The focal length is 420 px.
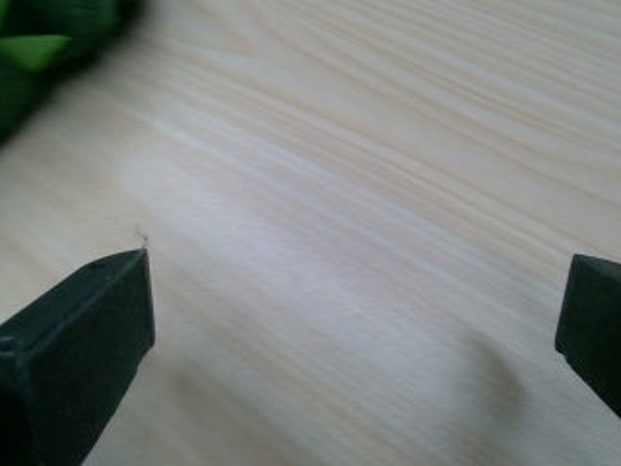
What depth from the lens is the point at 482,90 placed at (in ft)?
0.521

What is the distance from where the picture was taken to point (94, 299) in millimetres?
62

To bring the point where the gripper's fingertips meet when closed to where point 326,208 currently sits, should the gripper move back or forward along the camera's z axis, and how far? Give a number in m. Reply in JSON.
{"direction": "forward", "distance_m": 0.018}

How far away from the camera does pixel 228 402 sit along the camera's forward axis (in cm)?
10.2

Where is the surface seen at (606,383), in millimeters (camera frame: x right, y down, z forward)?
(52, 27, 74)

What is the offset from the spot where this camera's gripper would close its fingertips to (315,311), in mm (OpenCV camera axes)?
(-8, 15, 2)

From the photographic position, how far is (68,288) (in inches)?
2.58

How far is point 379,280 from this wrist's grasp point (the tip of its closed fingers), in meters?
0.014

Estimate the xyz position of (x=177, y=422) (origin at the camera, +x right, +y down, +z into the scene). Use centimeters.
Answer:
(-3.1, 4.5, 9.9)

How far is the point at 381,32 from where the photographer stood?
6.85 inches

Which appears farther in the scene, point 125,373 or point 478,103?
point 478,103

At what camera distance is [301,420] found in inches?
3.96

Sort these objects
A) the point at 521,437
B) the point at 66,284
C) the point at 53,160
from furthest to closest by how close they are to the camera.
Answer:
1. the point at 53,160
2. the point at 521,437
3. the point at 66,284

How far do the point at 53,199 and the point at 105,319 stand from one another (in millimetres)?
81

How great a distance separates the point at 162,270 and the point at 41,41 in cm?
8.8

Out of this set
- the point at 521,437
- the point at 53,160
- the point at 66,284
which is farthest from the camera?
the point at 53,160

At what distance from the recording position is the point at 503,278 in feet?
0.395

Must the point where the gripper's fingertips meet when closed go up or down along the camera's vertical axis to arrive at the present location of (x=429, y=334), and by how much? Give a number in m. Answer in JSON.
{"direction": "down", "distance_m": 0.021}

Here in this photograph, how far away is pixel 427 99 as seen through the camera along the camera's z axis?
155 millimetres

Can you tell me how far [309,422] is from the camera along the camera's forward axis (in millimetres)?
100

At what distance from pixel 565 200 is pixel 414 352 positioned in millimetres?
73

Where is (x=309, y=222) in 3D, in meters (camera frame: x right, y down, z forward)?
(0.000, -0.003, 0.128)

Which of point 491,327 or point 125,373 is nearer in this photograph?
point 125,373

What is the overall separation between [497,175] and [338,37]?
8.5 cm

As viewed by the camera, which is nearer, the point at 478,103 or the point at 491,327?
the point at 491,327

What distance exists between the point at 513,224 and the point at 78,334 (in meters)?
0.120

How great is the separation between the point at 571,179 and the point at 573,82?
5.0 centimetres
